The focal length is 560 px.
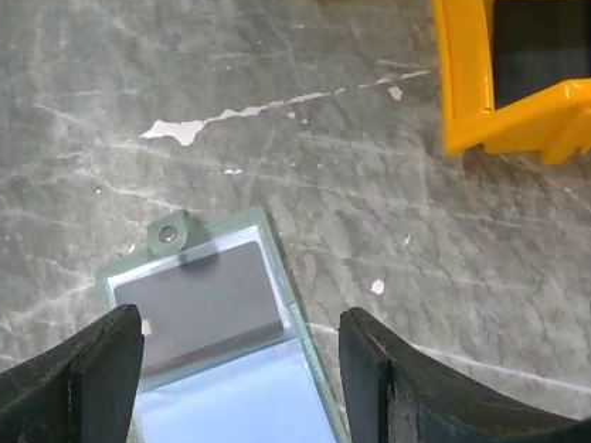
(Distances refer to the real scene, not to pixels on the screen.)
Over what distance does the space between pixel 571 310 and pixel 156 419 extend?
21.9 cm

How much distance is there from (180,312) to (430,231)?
142 millimetres

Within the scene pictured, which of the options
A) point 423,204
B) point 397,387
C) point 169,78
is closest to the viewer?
point 397,387

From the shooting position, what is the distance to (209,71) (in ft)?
1.131

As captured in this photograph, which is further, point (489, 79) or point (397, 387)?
point (489, 79)

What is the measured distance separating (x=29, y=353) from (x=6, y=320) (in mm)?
25

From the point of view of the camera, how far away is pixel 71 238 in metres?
0.325

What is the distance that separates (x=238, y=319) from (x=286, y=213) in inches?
2.56

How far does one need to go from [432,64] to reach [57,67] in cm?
23.7

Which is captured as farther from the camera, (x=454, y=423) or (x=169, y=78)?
(x=169, y=78)

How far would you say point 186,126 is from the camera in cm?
33.6

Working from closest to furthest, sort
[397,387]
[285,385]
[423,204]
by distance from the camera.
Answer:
[397,387] → [285,385] → [423,204]

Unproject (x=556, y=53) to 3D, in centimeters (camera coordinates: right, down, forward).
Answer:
(14.2, -9.2, 31.8)

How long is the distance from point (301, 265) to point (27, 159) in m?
0.188

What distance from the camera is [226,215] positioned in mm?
318

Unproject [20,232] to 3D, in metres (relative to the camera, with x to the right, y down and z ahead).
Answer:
(-0.169, 0.007, 0.331)

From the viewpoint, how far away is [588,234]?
292mm

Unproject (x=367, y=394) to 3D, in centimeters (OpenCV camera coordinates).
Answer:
(1.5, 3.7, 11.7)

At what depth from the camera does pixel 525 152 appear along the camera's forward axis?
307 mm

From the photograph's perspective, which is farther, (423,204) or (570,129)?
(423,204)

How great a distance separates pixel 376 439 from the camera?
0.107m

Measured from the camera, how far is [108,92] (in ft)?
1.147

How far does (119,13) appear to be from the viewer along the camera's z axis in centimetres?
36.5
